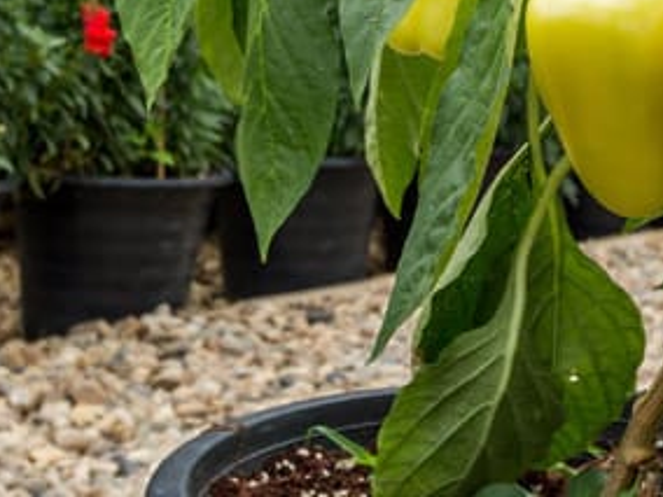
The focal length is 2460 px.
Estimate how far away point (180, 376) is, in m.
2.972
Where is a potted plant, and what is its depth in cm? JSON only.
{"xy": [110, 150], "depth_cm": 322.2}
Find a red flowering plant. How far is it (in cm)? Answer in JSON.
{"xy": [108, 71], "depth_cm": 319.9}
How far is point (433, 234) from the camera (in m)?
1.550
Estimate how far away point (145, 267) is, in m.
3.192
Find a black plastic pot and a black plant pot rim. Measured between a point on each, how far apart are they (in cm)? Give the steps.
Black plastic pot: pixel (110, 248), depth ~ 317.3 cm
Black plant pot rim: pixel (145, 180), depth ~ 316.6 cm
Offset across the image ~ 9.9 cm
Depth offset = 317.3 - 316.6 = 0.7 cm
Straight-line distance = sqrt(offset across the image**2 + depth offset**2) = sqrt(9.9**2 + 0.7**2) = 9.9 cm
